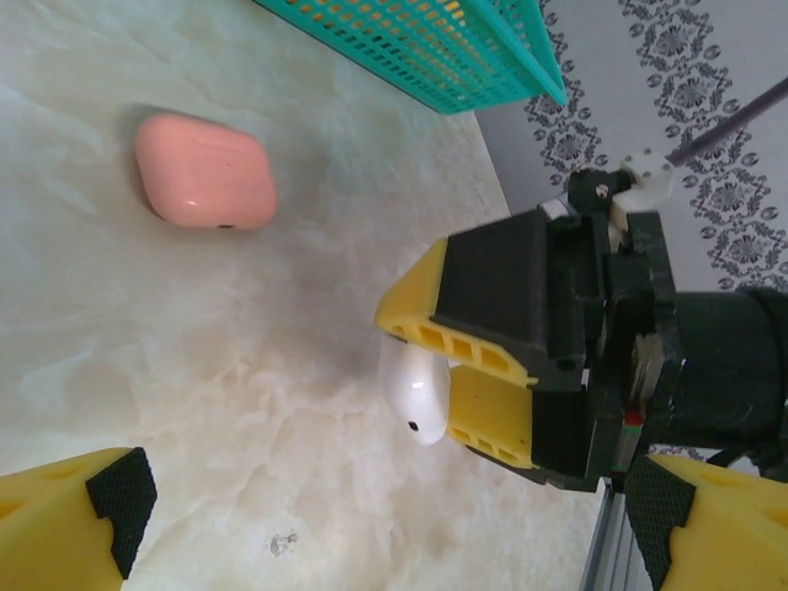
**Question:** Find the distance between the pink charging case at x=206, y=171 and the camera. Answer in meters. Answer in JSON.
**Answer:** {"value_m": 0.187}

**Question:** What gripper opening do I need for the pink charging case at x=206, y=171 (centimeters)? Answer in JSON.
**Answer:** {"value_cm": 5.5}

